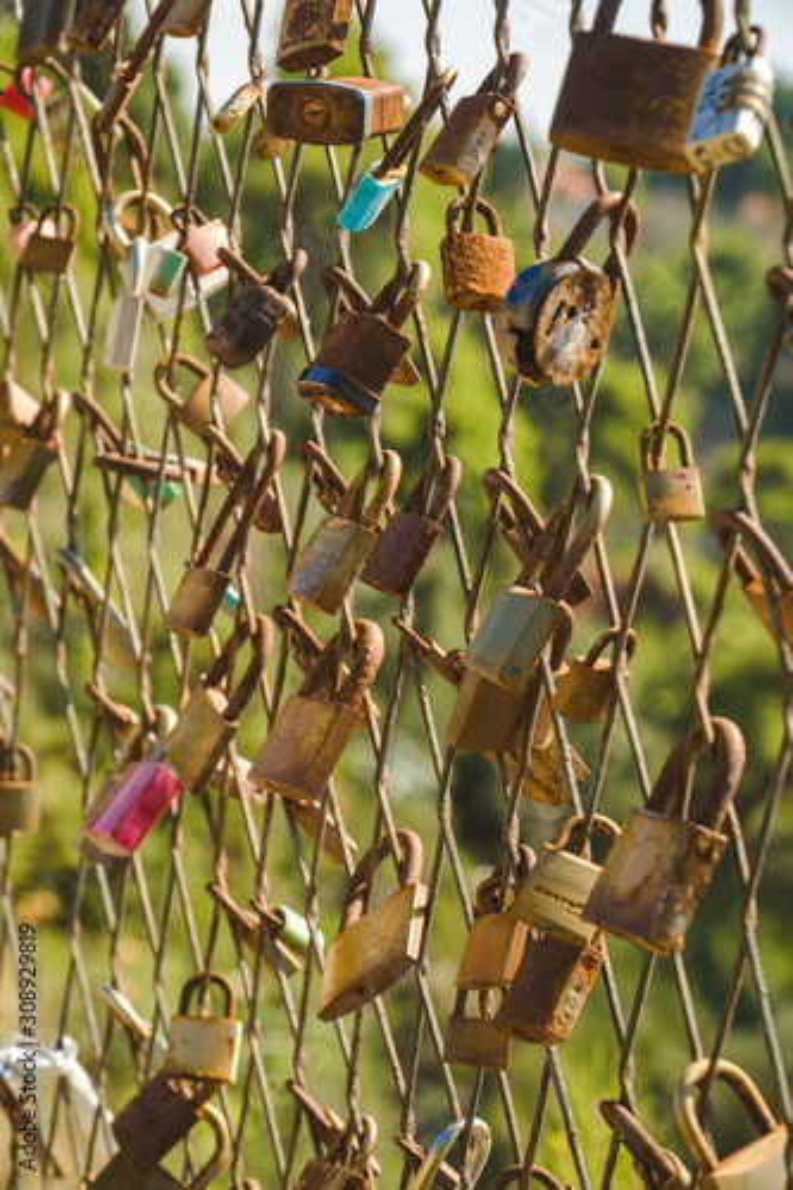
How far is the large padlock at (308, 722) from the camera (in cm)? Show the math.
Edges: (369, 620), (281, 796)
Real size ≈ 8.2 cm
Size in the image = √((369 − 281)² + (796 − 620)²) = 197 px
Focal length ≈ 3910 px
Distance = focal length × real size ÷ size in the image = 3910 × 8.2 ÷ 197 = 162.8 cm
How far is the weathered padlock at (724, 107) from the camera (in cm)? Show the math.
Edges: (755, 24), (714, 168)
Real size ≈ 5.4 cm
Size in the image = √((755 − 714)² + (168 − 24)²) = 150 px
Distance = focal length × real size ÷ size in the image = 3910 × 5.4 ÷ 150 = 140.8 cm
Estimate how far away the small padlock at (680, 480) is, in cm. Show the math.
Edges: (654, 421), (669, 522)
Real size ≈ 3.9 cm
Size in the image = √((669 − 654)² + (522 − 421)²) = 102 px
Distance = focal length × real size ÷ size in the image = 3910 × 3.9 ÷ 102 = 149.5 cm
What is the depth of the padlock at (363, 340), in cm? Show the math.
Edges: (419, 261), (326, 411)
Real size ≈ 7.2 cm
Size in the image = √((419 − 326)² + (411 − 261)²) = 176 px
Distance = focal length × real size ÷ size in the image = 3910 × 7.2 ÷ 176 = 160.0 cm
